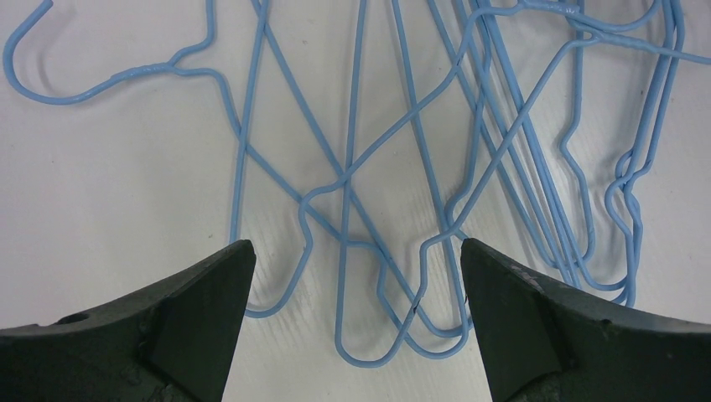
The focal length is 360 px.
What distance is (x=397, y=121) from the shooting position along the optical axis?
0.216 m

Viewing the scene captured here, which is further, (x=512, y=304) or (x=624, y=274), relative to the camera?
(x=624, y=274)

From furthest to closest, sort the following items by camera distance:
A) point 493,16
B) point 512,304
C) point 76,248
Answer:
point 493,16 > point 76,248 > point 512,304

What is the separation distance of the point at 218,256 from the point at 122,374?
0.184ft

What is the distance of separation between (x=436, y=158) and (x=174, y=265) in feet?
0.536

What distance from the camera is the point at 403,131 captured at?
217 mm

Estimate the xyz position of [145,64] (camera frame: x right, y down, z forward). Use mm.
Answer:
(-126, -81, 210)

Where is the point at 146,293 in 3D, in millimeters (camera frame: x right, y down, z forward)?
(-55, 23, 92)

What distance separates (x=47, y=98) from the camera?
19.3 cm

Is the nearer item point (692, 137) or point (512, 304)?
point (512, 304)

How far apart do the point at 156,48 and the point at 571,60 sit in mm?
253

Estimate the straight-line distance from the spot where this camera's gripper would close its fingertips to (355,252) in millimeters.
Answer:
63

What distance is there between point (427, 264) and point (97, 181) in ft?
0.640

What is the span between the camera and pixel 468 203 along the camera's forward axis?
0.711ft

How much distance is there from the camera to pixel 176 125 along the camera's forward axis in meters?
0.209

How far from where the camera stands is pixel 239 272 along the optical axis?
0.131 metres

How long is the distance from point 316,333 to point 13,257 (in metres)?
0.173

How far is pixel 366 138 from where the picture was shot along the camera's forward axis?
0.707 feet

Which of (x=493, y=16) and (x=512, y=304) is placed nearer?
(x=512, y=304)

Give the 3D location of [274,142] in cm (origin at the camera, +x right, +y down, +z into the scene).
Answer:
(-5.1, -3.5, 21.2)

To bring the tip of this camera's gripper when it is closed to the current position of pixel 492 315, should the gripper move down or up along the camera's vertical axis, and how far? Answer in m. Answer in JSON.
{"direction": "down", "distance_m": 0.017}

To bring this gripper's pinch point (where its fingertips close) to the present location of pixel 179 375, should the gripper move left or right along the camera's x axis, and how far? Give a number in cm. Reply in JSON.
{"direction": "left", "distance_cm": 4.2}

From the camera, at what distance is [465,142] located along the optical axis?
219mm

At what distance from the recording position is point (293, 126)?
0.213 metres

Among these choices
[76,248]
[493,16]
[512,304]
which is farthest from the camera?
[493,16]

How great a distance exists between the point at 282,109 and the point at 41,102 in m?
0.137

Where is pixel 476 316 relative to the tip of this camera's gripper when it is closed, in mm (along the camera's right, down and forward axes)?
(43, 22, -19)
